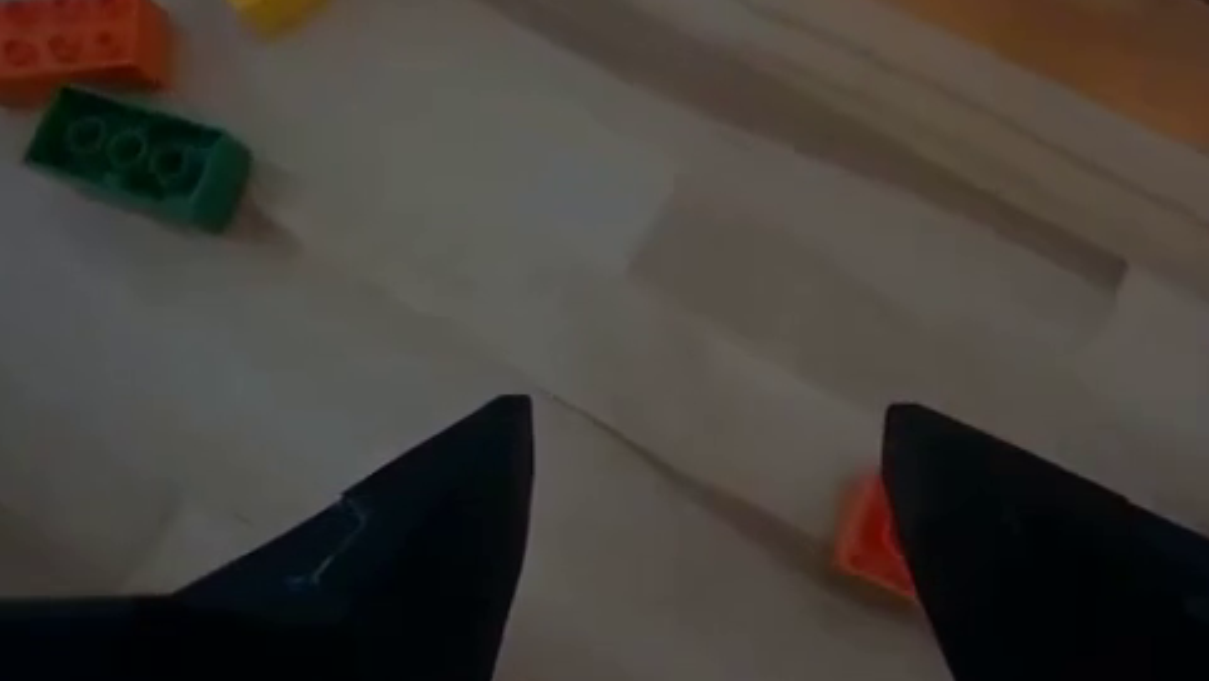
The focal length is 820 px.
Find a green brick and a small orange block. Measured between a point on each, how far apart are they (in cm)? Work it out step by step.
Green brick: pixel (157, 162), depth ≈ 27.4 cm
Small orange block: pixel (66, 36), depth ≈ 28.3 cm
Gap in the image plane ≈ 5.9 cm
Depth gap = 28.3 − 27.4 = 0.9 cm
Straight-line distance = √(gap in the image plane² + depth gap²) = √(5.9² + 0.9²) = 6.0 cm
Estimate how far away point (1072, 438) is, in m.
0.269
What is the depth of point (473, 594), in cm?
8.1
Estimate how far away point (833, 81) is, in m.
0.300
